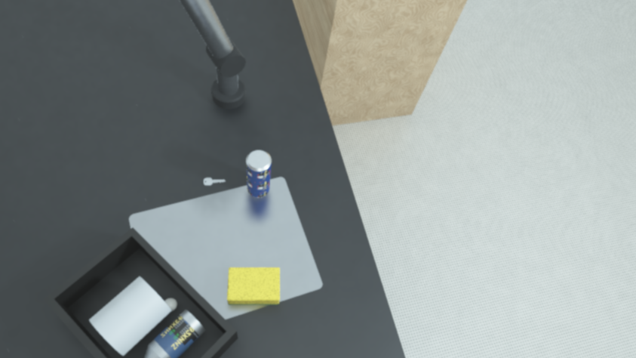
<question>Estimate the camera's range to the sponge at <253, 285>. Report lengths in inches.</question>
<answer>37.7 in</answer>
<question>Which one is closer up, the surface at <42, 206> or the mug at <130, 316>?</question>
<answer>The mug at <130, 316></answer>
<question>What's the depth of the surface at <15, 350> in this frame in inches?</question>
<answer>34.9 in</answer>
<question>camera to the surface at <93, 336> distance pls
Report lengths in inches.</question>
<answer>35.9 in</answer>
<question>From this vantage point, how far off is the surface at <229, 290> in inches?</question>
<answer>37.3 in</answer>
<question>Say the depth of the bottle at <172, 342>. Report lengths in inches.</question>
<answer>34.3 in</answer>
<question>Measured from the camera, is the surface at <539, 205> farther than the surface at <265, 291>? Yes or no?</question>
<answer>Yes</answer>
